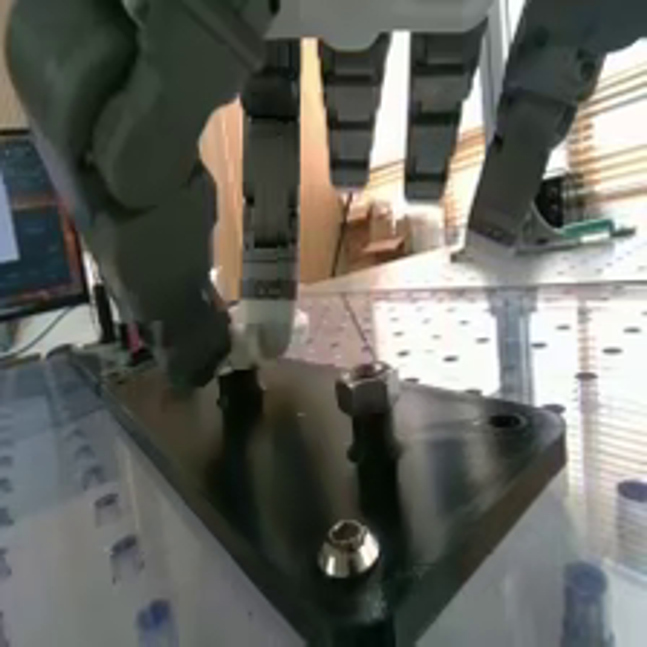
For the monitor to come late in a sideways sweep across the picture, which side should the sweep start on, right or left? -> right
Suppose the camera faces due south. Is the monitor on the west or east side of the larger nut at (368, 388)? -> east
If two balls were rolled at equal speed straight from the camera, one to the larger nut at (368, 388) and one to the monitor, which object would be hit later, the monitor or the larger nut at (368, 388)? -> the monitor
